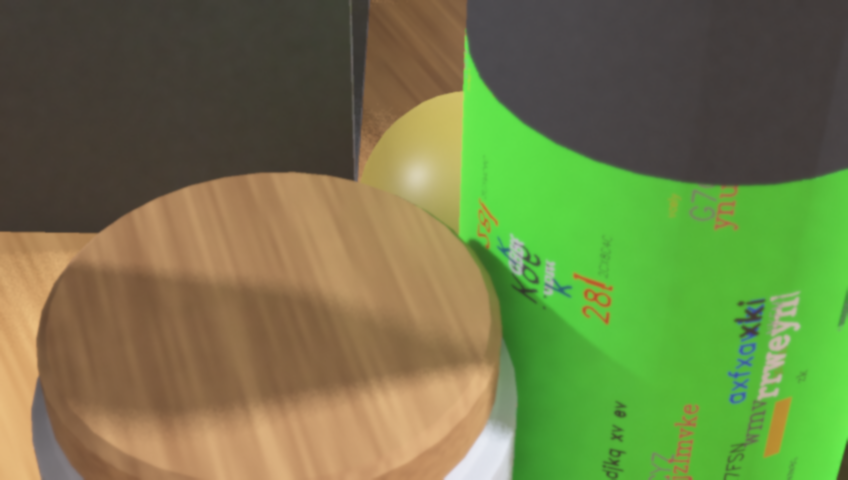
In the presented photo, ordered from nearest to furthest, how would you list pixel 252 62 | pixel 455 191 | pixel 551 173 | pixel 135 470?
pixel 135 470
pixel 551 173
pixel 455 191
pixel 252 62

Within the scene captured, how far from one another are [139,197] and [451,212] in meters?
0.113

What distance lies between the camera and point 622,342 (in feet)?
0.975

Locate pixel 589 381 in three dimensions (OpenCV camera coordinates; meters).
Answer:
(0.031, 0.027, 0.307)

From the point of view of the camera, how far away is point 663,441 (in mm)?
312

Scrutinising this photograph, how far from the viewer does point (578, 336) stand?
0.989ft

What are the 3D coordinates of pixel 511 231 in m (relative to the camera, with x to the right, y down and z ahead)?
(0.016, -0.002, 0.300)

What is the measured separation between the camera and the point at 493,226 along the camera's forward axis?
30.5 cm

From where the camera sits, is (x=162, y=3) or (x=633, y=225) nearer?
(x=633, y=225)

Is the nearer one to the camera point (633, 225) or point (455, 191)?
point (633, 225)

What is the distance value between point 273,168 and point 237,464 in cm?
22.3

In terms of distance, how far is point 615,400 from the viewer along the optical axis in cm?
30.8

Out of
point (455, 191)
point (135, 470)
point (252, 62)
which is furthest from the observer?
point (252, 62)

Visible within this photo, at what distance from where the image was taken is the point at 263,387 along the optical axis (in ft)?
0.898

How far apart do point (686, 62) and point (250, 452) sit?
0.094 meters

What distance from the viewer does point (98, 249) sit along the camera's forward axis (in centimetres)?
29.9

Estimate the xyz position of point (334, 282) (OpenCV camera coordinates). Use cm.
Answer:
(-1.6, 0.8, 29.3)

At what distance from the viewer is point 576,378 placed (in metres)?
0.309

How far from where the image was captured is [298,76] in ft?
1.488

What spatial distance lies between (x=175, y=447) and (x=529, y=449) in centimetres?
9.1

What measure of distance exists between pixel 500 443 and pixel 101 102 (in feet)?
0.703

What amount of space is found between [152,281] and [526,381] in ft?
0.252

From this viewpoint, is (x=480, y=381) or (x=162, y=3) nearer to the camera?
(x=480, y=381)
